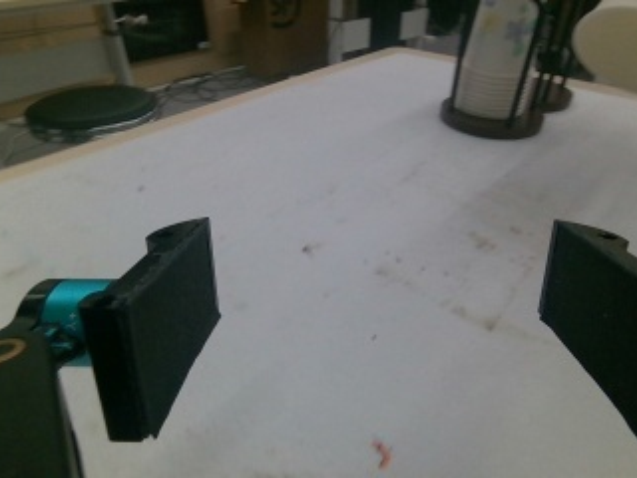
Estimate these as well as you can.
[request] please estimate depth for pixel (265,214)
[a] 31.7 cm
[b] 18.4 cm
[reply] a
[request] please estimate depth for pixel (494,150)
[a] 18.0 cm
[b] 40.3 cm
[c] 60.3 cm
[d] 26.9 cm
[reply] b
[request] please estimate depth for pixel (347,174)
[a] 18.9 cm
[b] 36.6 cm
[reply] b
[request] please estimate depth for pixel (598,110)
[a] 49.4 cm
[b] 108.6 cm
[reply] a
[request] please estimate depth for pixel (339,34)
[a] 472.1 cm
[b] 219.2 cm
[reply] b
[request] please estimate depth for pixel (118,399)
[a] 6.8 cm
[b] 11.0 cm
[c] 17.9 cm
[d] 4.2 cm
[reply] a
